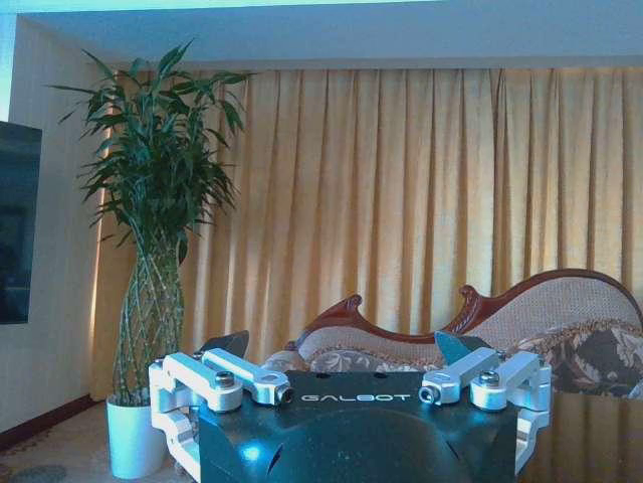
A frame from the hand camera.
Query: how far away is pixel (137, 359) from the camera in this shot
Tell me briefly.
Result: Seen from the camera, pixel (137, 359) lies at a depth of 2067mm.
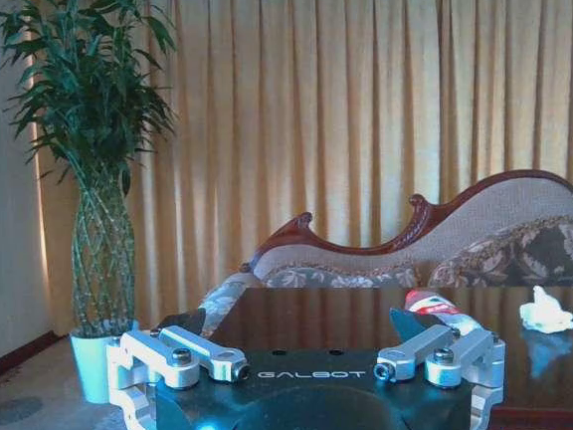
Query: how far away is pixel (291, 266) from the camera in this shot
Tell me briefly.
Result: Seen from the camera, pixel (291, 266) lies at a depth of 1799mm.
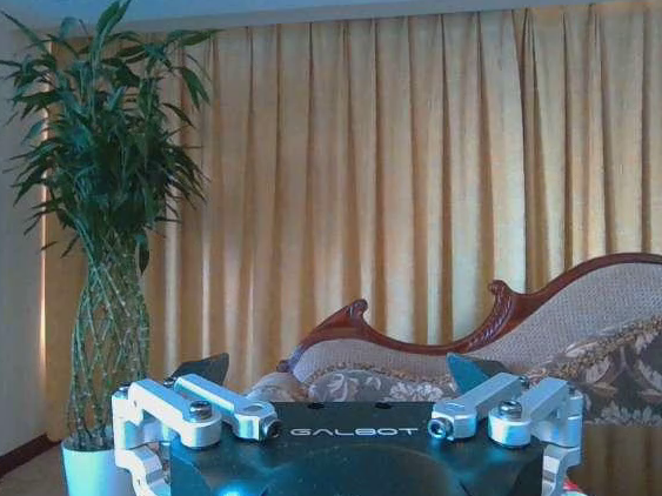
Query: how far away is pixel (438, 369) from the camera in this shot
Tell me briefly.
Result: Seen from the camera, pixel (438, 369) lies at a depth of 1774mm.
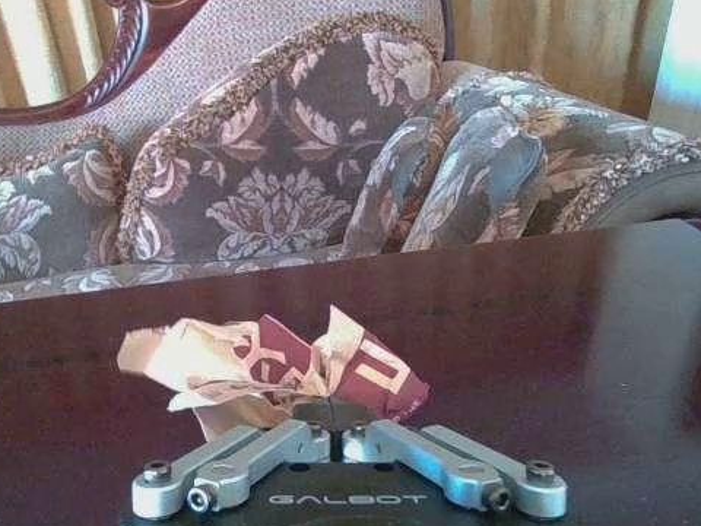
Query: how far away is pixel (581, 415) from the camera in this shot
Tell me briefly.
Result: Seen from the camera, pixel (581, 415) lies at a depth of 257mm.
